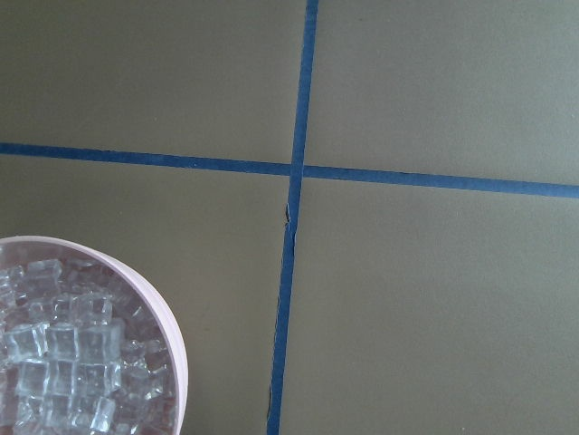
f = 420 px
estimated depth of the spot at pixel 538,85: 0.345 metres
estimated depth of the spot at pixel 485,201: 0.344 metres
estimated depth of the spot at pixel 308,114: 0.357 metres
